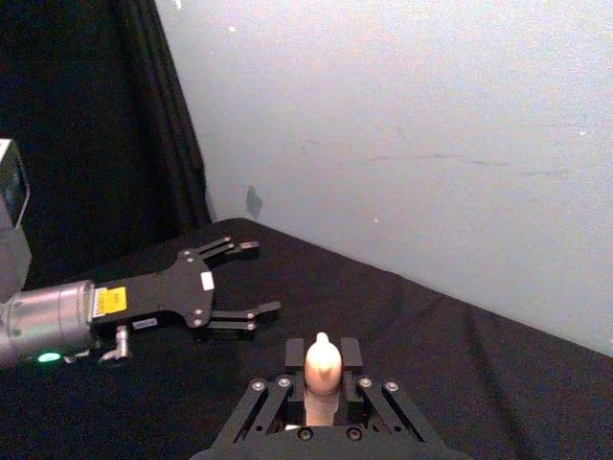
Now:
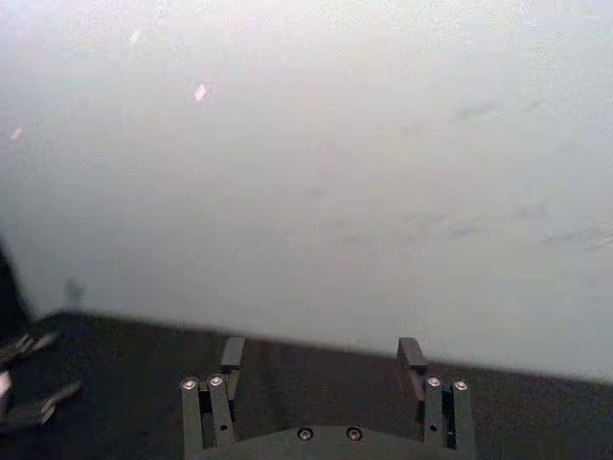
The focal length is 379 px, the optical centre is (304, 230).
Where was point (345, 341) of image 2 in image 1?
[594, 337]
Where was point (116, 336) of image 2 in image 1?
[290, 254]
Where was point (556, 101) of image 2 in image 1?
out of view
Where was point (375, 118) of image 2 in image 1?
out of view
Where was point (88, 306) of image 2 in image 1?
[263, 217]
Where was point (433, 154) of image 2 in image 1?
out of view
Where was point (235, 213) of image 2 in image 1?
[477, 137]
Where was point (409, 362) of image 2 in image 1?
on the gripper
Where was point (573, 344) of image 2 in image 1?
out of view
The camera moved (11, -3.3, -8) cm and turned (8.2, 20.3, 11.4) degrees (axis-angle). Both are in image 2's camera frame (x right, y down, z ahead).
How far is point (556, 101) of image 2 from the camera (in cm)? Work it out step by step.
Match in image 1: out of view, so can't triangulate
Depth by eye ≈ 31.4 cm
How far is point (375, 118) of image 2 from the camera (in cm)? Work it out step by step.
Match in image 1: out of view, so can't triangulate
Depth by eye ≈ 38.4 cm
